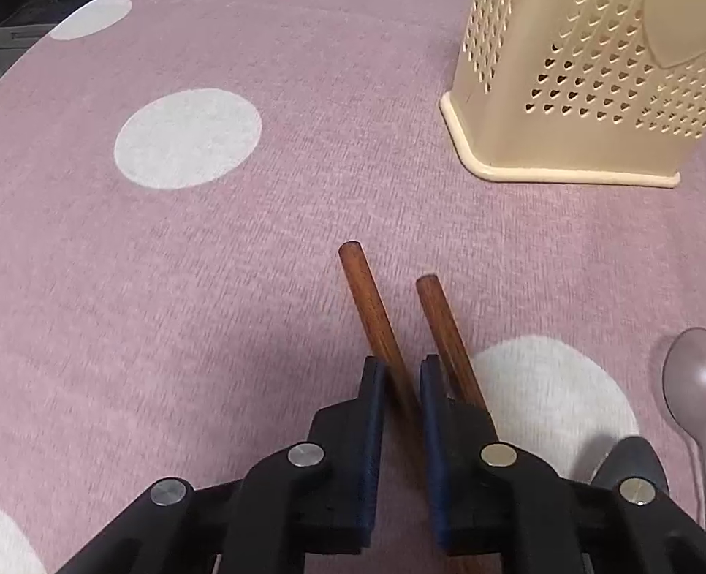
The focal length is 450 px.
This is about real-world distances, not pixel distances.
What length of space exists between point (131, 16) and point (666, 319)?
369 mm

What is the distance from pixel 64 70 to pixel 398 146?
0.215 metres

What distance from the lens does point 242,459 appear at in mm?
117

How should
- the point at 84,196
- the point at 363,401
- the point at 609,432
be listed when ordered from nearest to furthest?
the point at 363,401 < the point at 609,432 < the point at 84,196

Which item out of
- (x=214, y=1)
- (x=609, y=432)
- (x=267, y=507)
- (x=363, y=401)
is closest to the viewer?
(x=267, y=507)

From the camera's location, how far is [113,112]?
0.191 meters

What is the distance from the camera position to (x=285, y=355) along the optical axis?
13.4 cm

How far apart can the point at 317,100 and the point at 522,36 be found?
105 millimetres

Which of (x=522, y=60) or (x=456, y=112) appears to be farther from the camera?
(x=456, y=112)

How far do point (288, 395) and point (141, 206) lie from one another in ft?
0.312

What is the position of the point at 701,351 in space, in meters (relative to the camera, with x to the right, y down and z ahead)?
(0.123, 0.026, 0.124)

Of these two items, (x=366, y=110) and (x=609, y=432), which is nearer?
(x=609, y=432)

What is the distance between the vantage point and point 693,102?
0.471 feet

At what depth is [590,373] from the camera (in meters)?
0.136

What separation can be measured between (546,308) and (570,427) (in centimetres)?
4.4

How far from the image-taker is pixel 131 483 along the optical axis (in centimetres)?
10.9

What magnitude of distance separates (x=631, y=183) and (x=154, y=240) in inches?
8.48

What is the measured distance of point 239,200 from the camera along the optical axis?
16.5 cm

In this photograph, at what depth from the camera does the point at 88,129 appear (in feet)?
0.604

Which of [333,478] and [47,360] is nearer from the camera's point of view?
[333,478]

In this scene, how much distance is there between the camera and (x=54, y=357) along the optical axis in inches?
4.94

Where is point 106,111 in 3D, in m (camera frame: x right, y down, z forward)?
(-0.129, -0.086, 0.191)

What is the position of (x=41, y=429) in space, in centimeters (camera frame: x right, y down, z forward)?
(-10.1, 4.7, 11.3)
